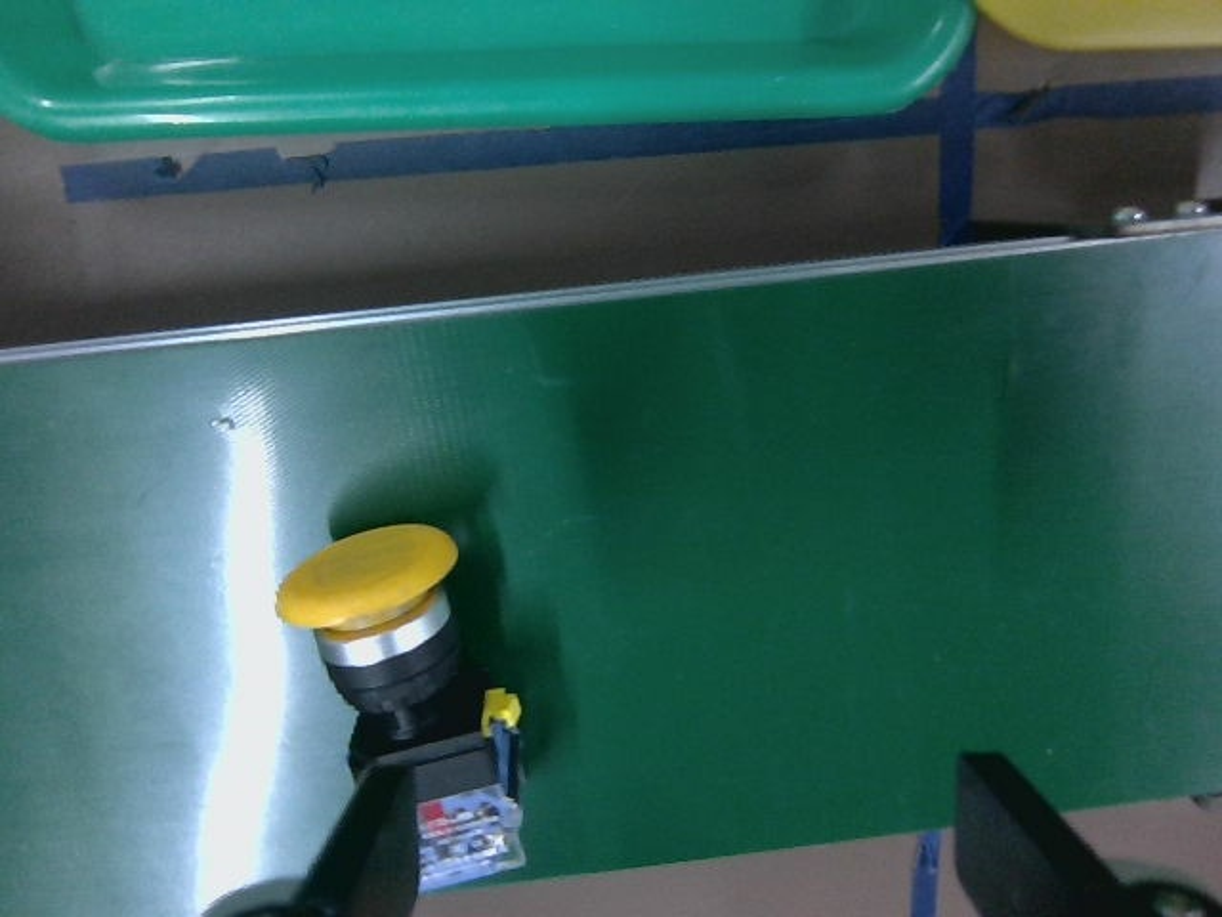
The maximum extent of the yellow button seen at (371, 574) is roughly 38 millimeters.
In this image, the depth of the yellow button seen at (371, 574) is roughly 185 millimeters.
